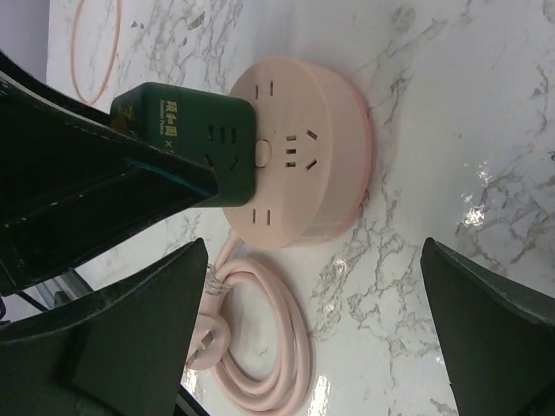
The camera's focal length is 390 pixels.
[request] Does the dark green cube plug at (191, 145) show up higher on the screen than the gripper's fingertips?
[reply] yes
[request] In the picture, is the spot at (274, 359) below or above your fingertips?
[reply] below
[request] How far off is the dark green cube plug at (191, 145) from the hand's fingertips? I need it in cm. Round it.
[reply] 8 cm
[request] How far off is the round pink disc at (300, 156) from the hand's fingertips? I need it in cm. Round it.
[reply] 6 cm
